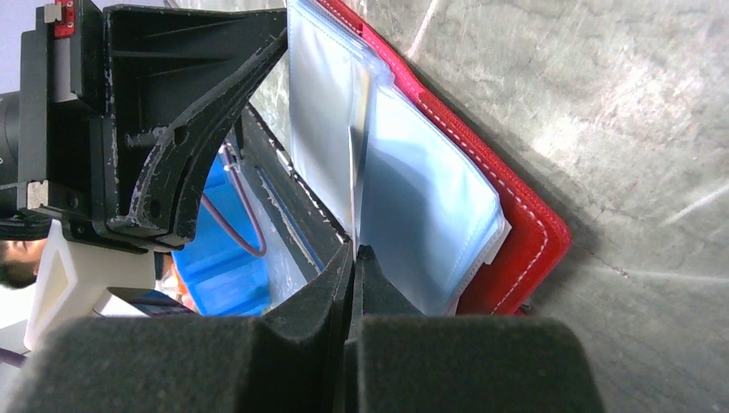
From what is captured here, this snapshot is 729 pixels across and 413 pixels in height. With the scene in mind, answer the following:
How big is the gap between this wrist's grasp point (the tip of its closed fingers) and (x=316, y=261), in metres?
0.154

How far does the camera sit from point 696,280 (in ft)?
0.226

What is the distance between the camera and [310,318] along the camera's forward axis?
0.250ft

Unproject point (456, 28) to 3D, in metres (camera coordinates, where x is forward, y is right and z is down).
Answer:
(0.099, 0.023, -0.047)

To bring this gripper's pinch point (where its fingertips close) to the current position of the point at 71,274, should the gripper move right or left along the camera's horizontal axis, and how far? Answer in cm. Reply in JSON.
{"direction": "left", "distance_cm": 10.7}

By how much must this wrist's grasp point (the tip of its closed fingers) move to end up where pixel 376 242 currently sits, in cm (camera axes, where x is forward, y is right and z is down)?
(1.4, 0.8, -0.2)

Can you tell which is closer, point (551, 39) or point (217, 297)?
point (551, 39)

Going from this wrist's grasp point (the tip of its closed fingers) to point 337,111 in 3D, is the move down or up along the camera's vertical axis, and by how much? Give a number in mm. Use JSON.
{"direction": "up", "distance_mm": 58}

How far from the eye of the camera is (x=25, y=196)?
12.5cm

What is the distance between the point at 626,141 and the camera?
0.071 m

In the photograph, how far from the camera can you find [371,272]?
0.360 ft

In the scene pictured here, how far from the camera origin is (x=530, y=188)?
0.312 feet

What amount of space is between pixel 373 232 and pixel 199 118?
0.091 meters

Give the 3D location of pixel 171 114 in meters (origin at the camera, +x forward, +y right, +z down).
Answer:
(0.167, -0.090, -0.041)

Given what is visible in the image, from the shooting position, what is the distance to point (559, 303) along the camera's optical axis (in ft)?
0.325

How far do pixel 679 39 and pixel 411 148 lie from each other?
0.073 metres

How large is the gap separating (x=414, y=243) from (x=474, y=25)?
0.074 meters

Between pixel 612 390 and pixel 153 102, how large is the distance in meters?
0.199

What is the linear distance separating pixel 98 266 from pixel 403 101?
13.9 cm

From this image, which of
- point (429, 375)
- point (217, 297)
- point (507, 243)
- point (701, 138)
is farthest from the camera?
point (217, 297)

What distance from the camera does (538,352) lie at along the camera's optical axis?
3.1 centimetres

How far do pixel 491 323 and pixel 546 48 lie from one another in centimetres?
6.9

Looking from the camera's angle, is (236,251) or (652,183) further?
(236,251)

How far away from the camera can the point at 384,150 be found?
5.35 inches

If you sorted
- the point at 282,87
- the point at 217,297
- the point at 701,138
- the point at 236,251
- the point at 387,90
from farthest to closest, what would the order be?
the point at 217,297 → the point at 236,251 → the point at 282,87 → the point at 387,90 → the point at 701,138

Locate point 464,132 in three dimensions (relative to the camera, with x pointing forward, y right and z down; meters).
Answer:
(0.104, 0.026, -0.020)

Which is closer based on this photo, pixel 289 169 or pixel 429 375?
pixel 429 375
